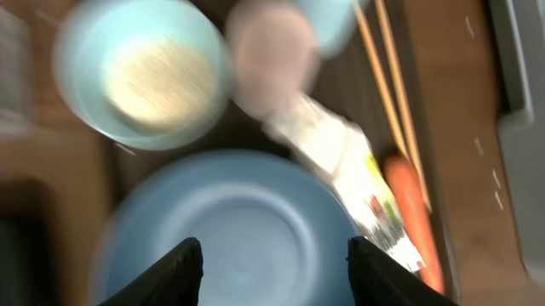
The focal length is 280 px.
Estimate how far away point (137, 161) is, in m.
0.246
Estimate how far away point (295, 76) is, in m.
0.189
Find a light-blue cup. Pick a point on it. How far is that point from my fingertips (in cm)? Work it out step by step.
Where the fingertips would meet: at (271, 251), depth ≈ 9.5 cm
Light-blue cup: at (106, 22), depth ≈ 21.9 cm
Ahead = object depth - fingertip depth = 21.9 - 9.5 = 12.4 cm
Right of the fingertips ≈ -13.3 cm
Down from the fingertips ≈ -13.9 cm
Total distance = sqrt(ahead^2 + right^2 + down^2) = sqrt(12.4^2 + (-13.3)^2 + (-13.9)^2) = 22.9 cm
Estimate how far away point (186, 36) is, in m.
0.246
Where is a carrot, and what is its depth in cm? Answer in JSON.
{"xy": [400, 171], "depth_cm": 24.6}
